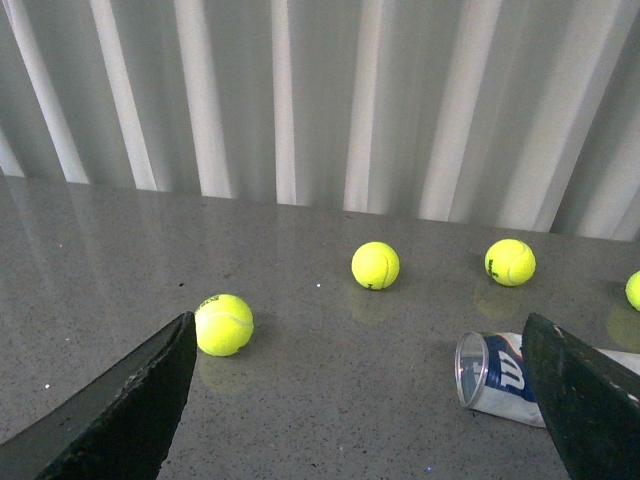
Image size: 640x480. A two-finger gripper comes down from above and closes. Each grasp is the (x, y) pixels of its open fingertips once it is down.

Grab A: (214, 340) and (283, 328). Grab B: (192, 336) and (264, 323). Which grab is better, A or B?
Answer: B

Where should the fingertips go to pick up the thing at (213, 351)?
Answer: [[193, 331], [263, 323]]

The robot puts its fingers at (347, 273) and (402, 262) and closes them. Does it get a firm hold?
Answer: Yes

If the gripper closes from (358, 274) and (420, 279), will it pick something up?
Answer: No

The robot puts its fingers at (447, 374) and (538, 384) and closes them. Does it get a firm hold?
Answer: Yes

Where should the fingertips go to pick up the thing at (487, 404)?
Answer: [[453, 365], [523, 372]]

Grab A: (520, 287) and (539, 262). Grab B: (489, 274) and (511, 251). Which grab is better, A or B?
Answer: B

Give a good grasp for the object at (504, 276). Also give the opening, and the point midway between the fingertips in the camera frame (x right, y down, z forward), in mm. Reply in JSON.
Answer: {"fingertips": [[478, 256], [541, 272]], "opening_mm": 88, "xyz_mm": [278, 27, 581]}

